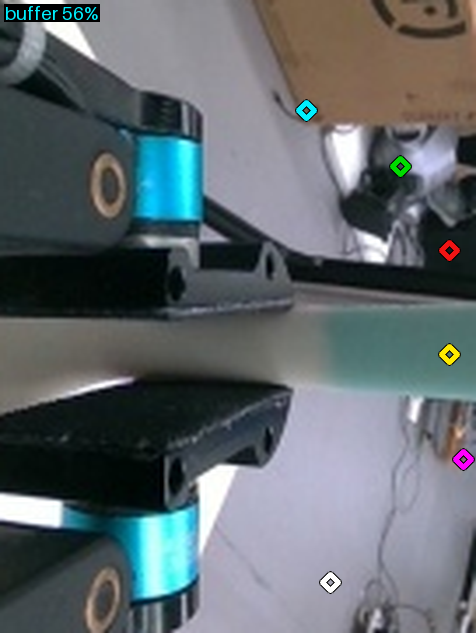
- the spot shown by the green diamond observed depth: 2.51 m.
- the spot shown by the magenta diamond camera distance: 4.44 m.
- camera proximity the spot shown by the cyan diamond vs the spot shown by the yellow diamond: The spot shown by the yellow diamond.
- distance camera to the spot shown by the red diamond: 3.21 m.
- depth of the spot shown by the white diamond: 2.82 m.
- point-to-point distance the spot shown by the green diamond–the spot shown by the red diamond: 0.82 m.
